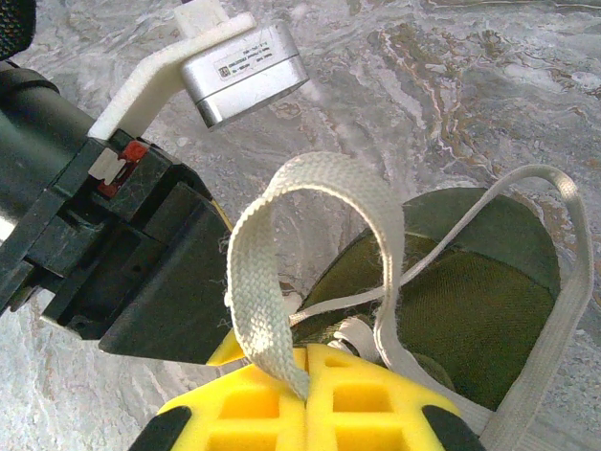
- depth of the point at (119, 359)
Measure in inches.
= 9.3
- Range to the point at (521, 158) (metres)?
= 0.222
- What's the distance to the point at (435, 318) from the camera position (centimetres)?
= 14.8
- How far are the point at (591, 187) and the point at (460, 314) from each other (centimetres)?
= 12.4
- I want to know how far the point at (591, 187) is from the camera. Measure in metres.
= 0.202
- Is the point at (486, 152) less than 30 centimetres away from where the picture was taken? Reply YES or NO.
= YES
